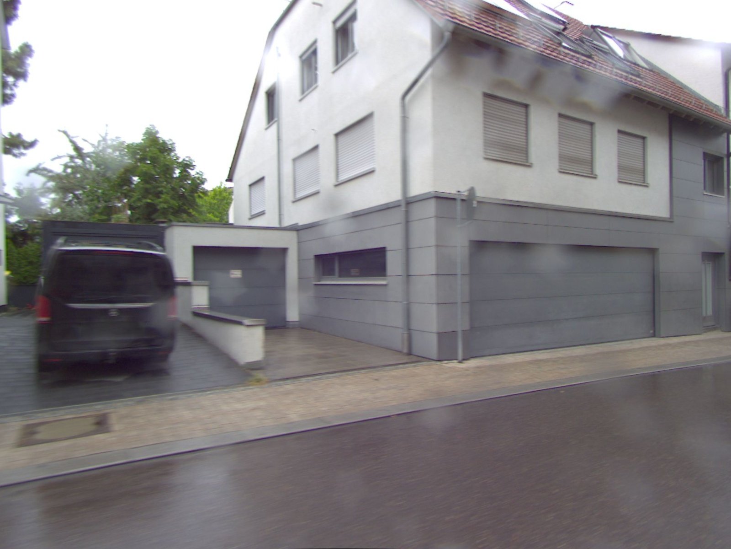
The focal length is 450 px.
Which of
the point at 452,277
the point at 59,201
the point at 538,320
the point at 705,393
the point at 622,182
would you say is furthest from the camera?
the point at 59,201

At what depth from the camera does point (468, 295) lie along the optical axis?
8852mm

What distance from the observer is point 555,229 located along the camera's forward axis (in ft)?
33.3

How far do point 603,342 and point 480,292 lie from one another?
3.89 m

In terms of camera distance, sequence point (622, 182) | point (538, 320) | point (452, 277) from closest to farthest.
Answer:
1. point (452, 277)
2. point (538, 320)
3. point (622, 182)

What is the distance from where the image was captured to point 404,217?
28.7ft

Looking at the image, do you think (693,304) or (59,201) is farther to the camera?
(59,201)

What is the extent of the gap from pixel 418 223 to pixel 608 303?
6.19 metres

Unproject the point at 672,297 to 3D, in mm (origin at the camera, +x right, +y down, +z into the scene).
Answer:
(8684, 622, 13119)

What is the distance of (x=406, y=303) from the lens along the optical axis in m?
8.76

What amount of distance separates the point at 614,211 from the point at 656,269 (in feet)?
8.30

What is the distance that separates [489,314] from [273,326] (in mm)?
6392

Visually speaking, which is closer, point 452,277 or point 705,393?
point 452,277

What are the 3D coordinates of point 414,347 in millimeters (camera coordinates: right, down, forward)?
(922, 1324, 8573)

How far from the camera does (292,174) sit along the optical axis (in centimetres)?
1367

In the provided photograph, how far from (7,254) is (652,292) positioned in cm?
2001

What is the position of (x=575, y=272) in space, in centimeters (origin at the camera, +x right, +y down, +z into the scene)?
(492, -4, 1076)

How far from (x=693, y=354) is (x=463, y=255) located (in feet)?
18.0

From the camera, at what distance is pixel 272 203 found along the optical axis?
48.4 feet

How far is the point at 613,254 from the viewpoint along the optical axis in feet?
38.2

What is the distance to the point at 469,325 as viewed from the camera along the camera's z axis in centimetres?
875

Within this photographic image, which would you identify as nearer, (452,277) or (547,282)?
(452,277)

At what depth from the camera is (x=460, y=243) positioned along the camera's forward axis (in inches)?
335
